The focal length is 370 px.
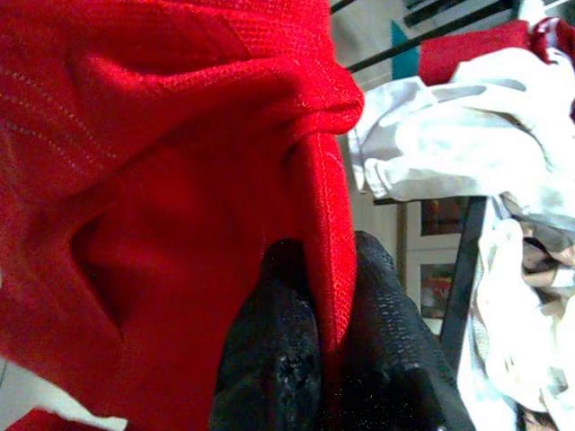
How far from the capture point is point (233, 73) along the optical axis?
2.59 inches

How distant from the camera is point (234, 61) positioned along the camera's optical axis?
0.228ft

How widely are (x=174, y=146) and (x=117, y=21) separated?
0.114 ft

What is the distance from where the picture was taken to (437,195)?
384 mm

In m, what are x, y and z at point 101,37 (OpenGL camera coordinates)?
(-0.038, 0.036, -0.073)

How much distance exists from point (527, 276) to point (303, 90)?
0.421 m

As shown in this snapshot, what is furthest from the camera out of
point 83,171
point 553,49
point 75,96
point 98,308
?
point 553,49

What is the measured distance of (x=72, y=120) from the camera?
9.5cm

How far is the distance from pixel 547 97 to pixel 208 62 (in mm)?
477

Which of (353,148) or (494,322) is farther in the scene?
(353,148)

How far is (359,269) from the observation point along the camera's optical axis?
2.61 inches

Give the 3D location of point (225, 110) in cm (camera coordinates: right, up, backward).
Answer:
(-1.3, 2.1, -7.4)

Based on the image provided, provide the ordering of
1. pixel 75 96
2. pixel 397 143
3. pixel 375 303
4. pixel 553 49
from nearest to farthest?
pixel 375 303
pixel 75 96
pixel 397 143
pixel 553 49

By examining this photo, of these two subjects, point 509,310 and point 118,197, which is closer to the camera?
point 118,197

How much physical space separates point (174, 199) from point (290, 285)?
0.218ft

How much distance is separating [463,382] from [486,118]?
0.917ft

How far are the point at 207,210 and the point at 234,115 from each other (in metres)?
0.045

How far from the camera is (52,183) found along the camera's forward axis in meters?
0.122

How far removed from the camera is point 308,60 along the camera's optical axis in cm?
7.0

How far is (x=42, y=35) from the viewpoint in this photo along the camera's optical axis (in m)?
0.079

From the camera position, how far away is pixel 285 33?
7.0cm

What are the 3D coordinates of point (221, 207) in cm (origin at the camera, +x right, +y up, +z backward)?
(-2.0, 0.2, -11.0)
